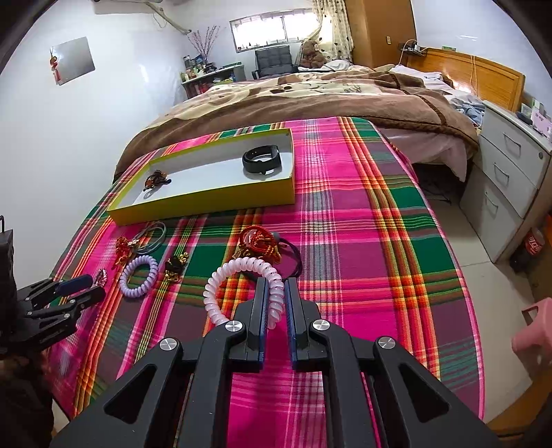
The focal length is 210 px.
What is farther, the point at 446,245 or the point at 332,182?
the point at 332,182

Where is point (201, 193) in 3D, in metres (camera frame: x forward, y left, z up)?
(0.218, 0.079, 0.041)

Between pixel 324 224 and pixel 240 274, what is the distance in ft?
0.295

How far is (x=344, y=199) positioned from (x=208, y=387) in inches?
8.22

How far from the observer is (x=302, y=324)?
8.0 centimetres

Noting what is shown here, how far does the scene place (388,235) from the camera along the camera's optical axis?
17.4 centimetres

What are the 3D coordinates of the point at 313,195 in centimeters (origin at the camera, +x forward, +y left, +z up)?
(23.1, -4.3, 4.0)

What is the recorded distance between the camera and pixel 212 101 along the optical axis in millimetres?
912

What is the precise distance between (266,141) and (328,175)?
0.419ft

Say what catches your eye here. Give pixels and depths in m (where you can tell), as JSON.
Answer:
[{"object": "black band", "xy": [261, 160]}, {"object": "red knot charm", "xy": [259, 241], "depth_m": 0.165}, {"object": "purple spiral tie", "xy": [140, 276]}, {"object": "pale pink spiral hair tie", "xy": [242, 286]}, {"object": "yellow box", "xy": [207, 203], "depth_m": 0.230}]

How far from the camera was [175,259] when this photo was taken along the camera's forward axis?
186 mm

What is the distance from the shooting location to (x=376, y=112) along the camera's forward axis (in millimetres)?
606

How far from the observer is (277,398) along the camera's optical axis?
0.103 m

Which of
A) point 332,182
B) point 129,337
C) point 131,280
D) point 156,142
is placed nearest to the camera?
point 129,337

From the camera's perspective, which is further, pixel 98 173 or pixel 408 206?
pixel 98 173

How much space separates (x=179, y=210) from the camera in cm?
23.9

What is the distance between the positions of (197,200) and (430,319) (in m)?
0.250

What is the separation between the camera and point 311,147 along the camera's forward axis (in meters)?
0.313
